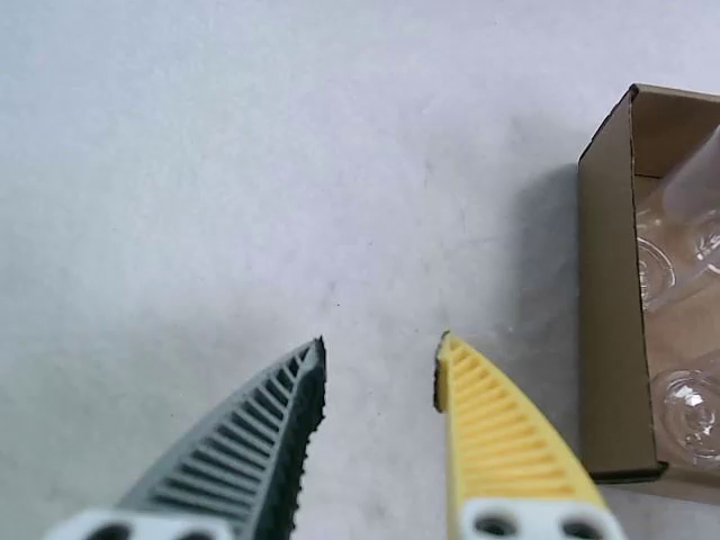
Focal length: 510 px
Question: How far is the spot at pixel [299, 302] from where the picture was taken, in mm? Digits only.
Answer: 219

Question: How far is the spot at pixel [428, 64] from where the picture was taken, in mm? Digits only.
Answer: 290

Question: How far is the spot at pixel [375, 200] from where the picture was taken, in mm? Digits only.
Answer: 246

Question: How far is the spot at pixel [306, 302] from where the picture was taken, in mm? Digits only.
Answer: 219

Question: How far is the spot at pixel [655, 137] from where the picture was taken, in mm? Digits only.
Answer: 229

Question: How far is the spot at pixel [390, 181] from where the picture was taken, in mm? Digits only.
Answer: 251

